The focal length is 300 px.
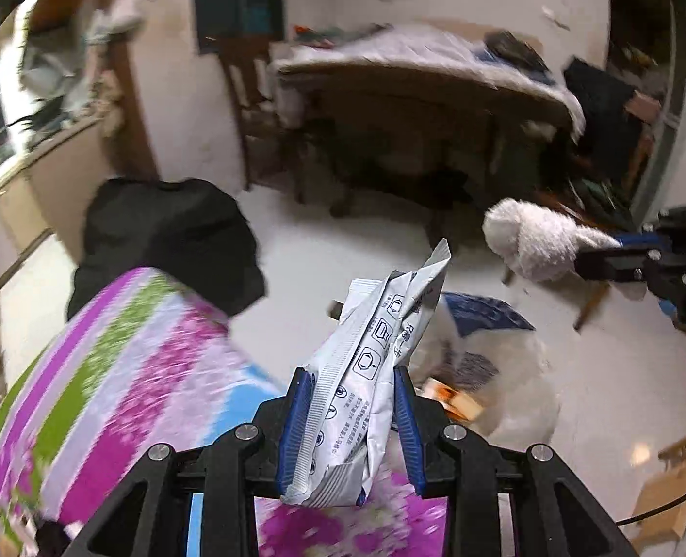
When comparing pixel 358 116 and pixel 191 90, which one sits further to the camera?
pixel 191 90

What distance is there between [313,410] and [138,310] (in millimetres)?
364

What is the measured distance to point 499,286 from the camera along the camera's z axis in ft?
3.403

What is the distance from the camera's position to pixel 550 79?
0.639 metres

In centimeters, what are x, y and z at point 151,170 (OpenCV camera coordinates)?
(-91.2, -53.2, 114.2)

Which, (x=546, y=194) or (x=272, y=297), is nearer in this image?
(x=546, y=194)

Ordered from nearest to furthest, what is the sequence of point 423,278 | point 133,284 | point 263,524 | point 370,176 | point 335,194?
1. point 423,278
2. point 263,524
3. point 133,284
4. point 370,176
5. point 335,194

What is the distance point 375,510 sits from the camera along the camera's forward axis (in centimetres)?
18.4

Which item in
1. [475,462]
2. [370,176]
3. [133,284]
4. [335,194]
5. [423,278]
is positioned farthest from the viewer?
[335,194]

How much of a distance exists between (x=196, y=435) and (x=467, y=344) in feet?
1.182

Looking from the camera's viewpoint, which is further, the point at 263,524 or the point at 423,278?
the point at 263,524

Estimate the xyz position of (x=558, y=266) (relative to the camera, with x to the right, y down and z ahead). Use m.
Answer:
(0.110, -0.008, 0.123)

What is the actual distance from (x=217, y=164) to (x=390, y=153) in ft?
3.053

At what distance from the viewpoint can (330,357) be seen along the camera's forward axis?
0.120m

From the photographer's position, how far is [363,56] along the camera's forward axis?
65.8 cm

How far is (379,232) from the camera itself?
1296 millimetres

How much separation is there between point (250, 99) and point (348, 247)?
41.22 inches

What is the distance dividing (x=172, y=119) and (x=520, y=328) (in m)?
1.533

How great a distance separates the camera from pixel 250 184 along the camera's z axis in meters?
1.674

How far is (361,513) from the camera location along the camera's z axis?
0.597 ft

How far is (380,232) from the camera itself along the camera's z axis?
4.250ft

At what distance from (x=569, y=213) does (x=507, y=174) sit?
65.9 cm

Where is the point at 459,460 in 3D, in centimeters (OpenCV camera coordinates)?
(3.0, 4.6, 6.1)
